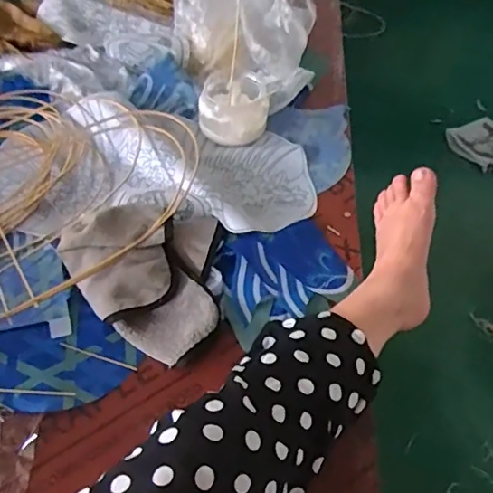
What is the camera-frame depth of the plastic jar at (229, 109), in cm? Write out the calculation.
Opposite edges: (243, 73), (243, 146)
Physical size across the line of sight ≈ 12.2 cm
Size in pixels = 146 - 73 = 73 px
Focal length ≈ 540 px
Distance from the camera = focal length * physical size / size in pixels = 540 * 12.2 / 73 = 90.2 cm
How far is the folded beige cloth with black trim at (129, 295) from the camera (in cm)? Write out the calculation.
Opposite edges: (57, 245), (217, 245)
Physical size across the line of sight ≈ 21.9 cm
Size in pixels = 217 - 57 = 160 px
Distance from the camera = focal length * physical size / size in pixels = 540 * 21.9 / 160 = 73.9 cm
